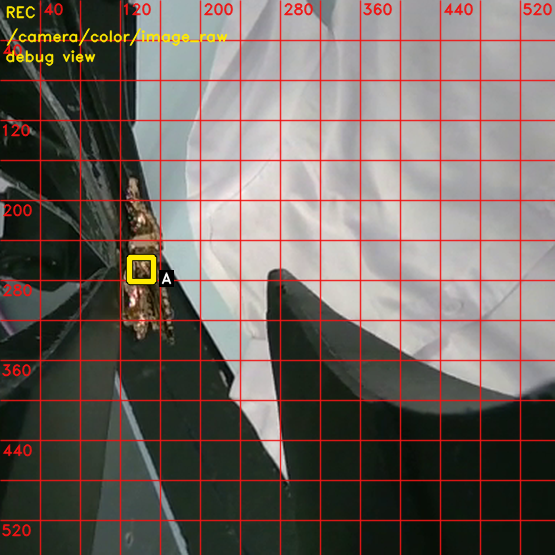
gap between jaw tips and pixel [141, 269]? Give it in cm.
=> 1.5
